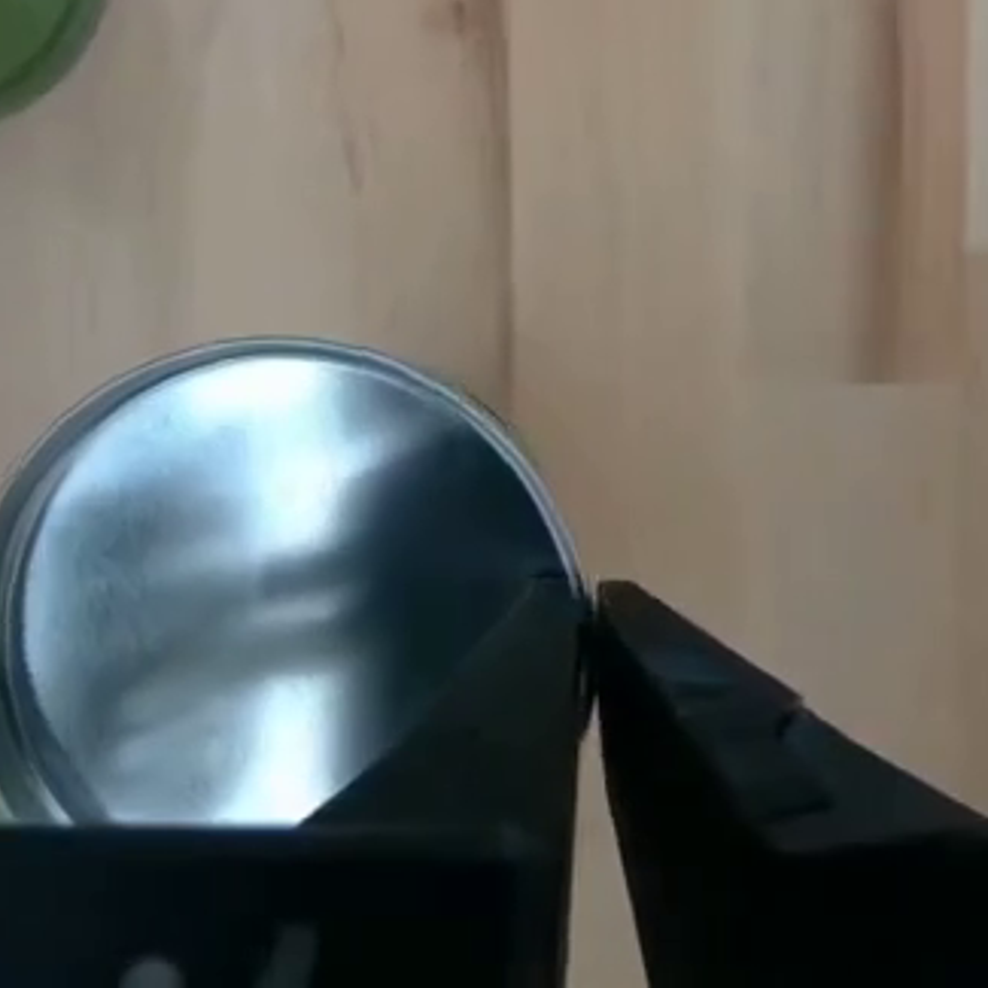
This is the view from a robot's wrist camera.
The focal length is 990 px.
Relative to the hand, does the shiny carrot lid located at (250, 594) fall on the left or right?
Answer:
Left
